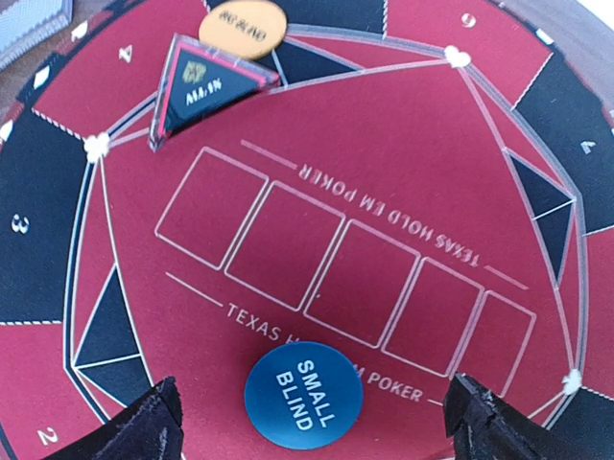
Q: Are the gripper and the blue disc aligned to within 2 inches?
a. No
b. Yes
A: b
Q: How far must the end effector move forward until its tips are level with the blue disc?
a. 2 inches
b. 3 inches
c. 7 inches
d. 1 inch
A: d
